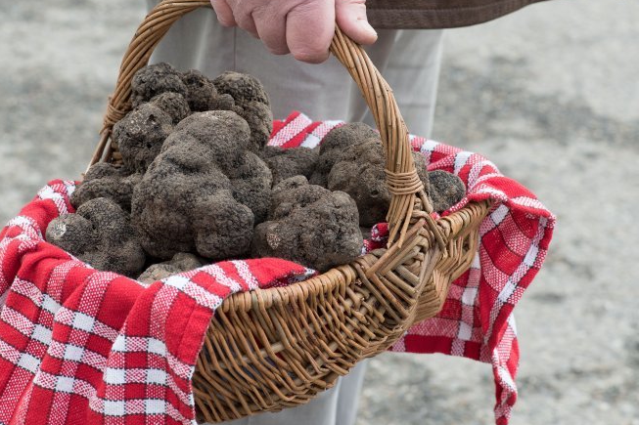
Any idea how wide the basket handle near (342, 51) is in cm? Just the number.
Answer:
22.0
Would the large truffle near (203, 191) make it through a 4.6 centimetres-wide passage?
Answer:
No.
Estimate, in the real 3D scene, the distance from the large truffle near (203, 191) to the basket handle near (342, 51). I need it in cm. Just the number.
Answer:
14.5
